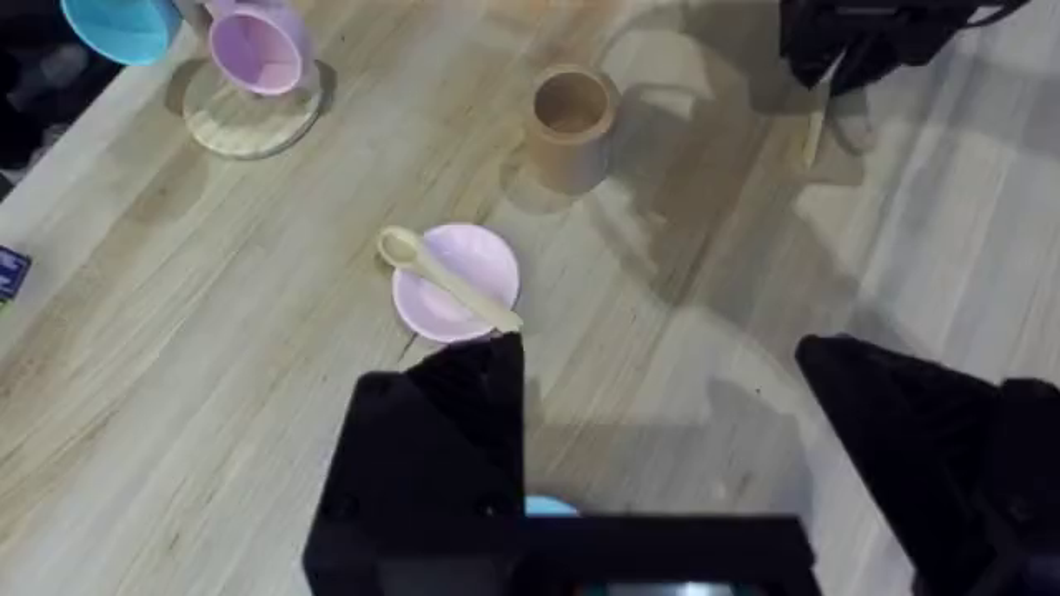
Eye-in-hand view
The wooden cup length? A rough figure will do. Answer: 8 cm, roughly.
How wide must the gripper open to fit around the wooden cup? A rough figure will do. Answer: Somewhere near 5 cm.
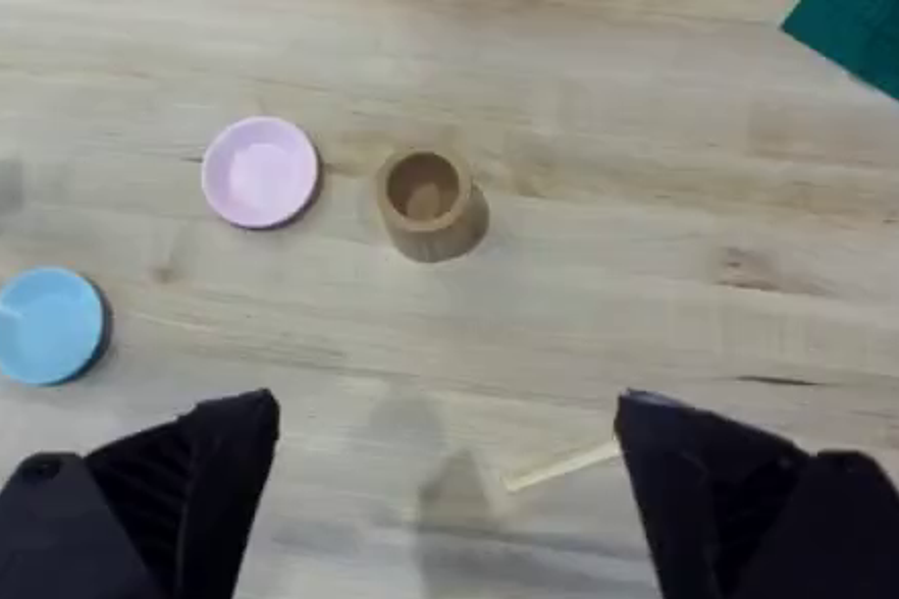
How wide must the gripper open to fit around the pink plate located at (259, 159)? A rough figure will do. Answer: Somewhere near 8 cm.
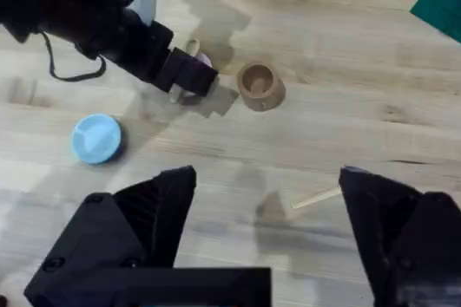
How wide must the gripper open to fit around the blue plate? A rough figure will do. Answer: Somewhere near 8 cm.
